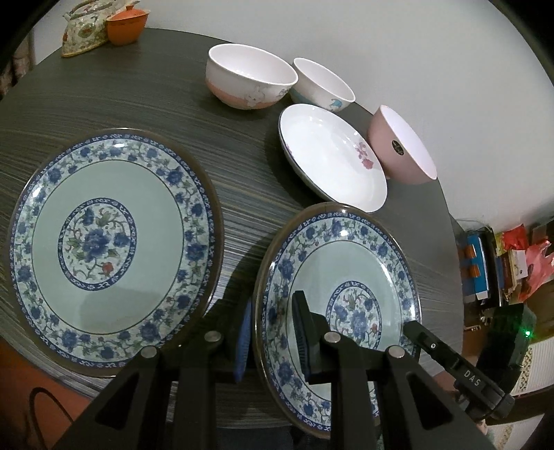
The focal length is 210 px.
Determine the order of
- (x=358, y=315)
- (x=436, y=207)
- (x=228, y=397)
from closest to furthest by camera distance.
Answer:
(x=228, y=397) → (x=358, y=315) → (x=436, y=207)

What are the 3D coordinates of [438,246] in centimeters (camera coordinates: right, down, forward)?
(36.5, 2.4, 37.1)

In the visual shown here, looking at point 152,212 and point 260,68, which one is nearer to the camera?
point 152,212

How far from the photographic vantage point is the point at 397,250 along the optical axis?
0.657ft

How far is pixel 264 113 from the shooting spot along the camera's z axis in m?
0.257

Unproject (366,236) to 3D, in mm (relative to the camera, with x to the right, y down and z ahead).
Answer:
(87, 1, 190)

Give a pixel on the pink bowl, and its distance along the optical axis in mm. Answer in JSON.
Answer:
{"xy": [402, 145], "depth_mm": 236}

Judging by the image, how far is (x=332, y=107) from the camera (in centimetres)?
26.4

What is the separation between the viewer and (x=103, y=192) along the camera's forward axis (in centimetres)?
12.7

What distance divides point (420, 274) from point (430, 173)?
17.4 cm

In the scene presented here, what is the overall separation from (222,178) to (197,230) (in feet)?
0.218

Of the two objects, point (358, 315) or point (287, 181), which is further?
point (287, 181)

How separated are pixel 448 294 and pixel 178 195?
0.517m

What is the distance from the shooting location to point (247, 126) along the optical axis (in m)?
0.233

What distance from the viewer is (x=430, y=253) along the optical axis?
33.6 cm

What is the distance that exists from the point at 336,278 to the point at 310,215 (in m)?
0.057

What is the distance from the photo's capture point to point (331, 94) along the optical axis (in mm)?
240

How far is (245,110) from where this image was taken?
243mm
